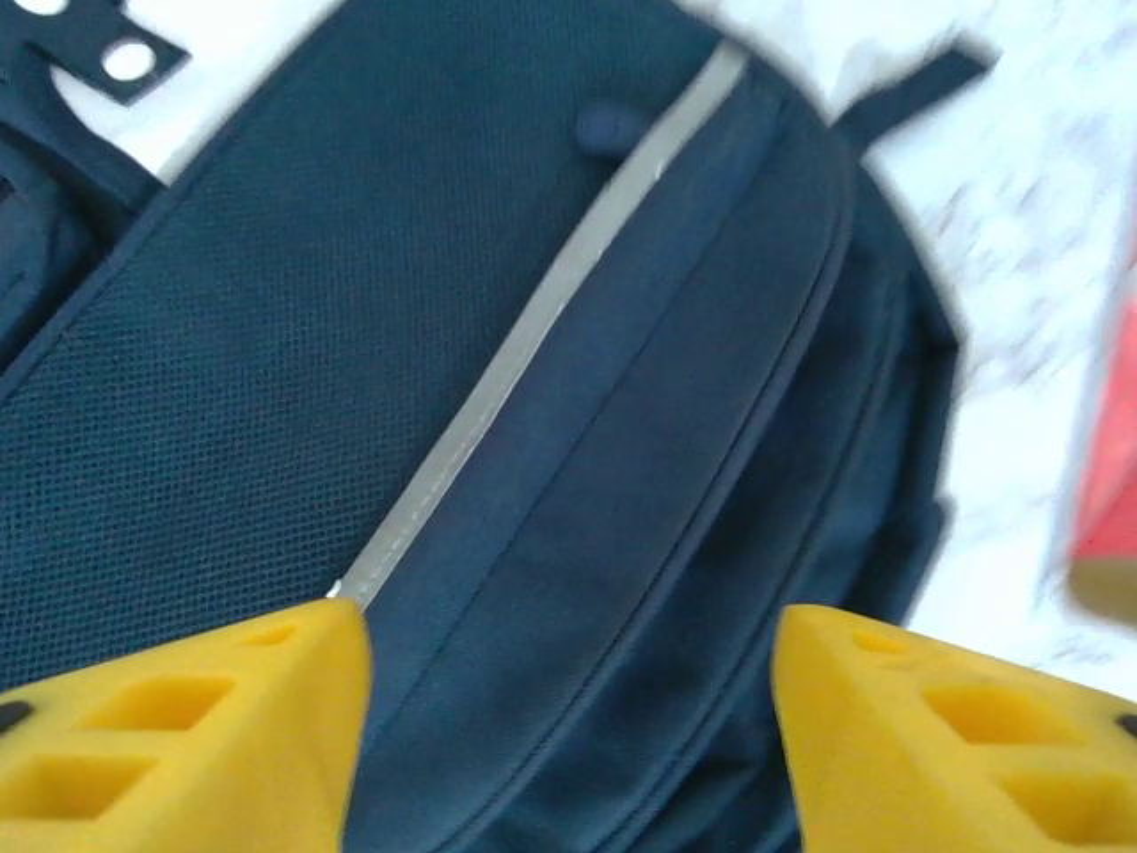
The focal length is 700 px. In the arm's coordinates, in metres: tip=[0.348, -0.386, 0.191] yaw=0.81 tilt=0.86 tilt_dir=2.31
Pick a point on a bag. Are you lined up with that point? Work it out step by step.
Bag: at (526, 329)
Going straight down, the gripper lands at: (550, 651)
Offset right in the picture ≈ -0.008 m
Offset up in the picture ≈ 0.074 m
Picture right, in the arm's axes = (cos(yaw), sin(yaw)) = (cos(0.81), sin(0.81)) = (0.689, 0.724)
Picture up, in the arm's axes = (-sin(yaw), cos(yaw)) = (-0.724, 0.689)
Move = offset right × picture right + offset up × picture up = -0.008 × (0.689, 0.724) + 0.074 × (-0.724, 0.689) = (-0.059, 0.045) m
Goal = tip + move = (0.348, -0.386) + (-0.059, 0.045) = (0.289, -0.341) m
Distance to move = √((-0.059)² + 0.045²) = 0.074 m
Lined up (within 0.02 m)? 0.074 ≥ 0.02, so no
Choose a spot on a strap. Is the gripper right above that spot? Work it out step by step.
Strap: at (882, 111)
Going straight down, the gripper lands at: (550, 651)
Offset right in the picture ≈ 0.154 m
Offset up in the picture ≈ 0.244 m
Picture right, in the arm's axes = (cos(yaw), sin(yaw)) = (cos(0.81), sin(0.81)) = (0.689, 0.724)
Picture up, in the arm's axes = (-sin(yaw), cos(yaw)) = (-0.724, 0.689)
Move = offset right × picture right + offset up × picture up = 0.154 × (0.689, 0.724) + 0.244 × (-0.724, 0.689) = (-0.071, 0.280) m
Goal = tip + move = (0.348, -0.386) + (-0.071, 0.280) = (0.277, -0.106) m
Distance to move = √((-0.071)² + 0.280²) = 0.289 m
Lined up (within 0.02 m)? 0.289 ≥ 0.02, so no
